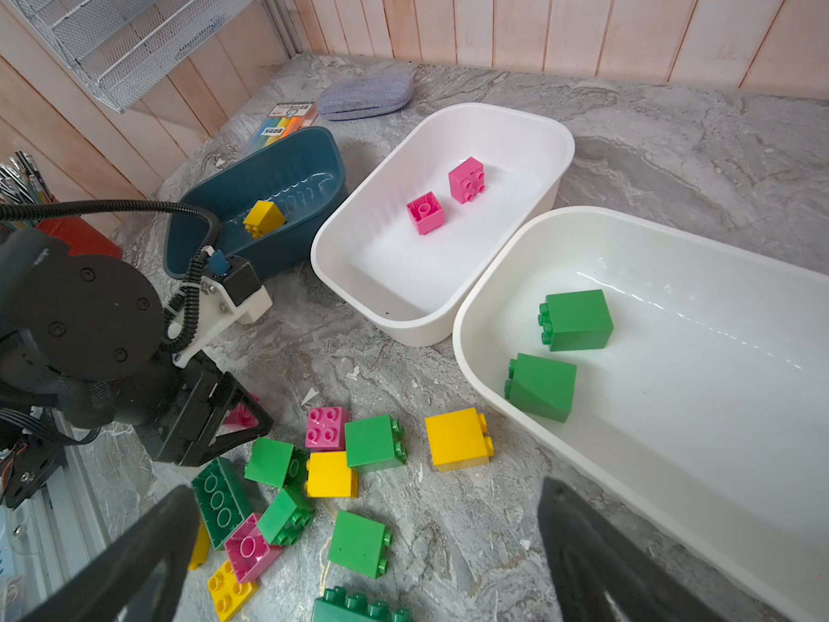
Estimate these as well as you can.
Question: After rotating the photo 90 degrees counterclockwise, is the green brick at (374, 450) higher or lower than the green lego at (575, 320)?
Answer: lower

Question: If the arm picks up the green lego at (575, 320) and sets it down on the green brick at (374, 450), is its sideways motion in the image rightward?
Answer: no

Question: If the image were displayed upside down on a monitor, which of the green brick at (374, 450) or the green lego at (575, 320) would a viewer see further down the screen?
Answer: the green lego

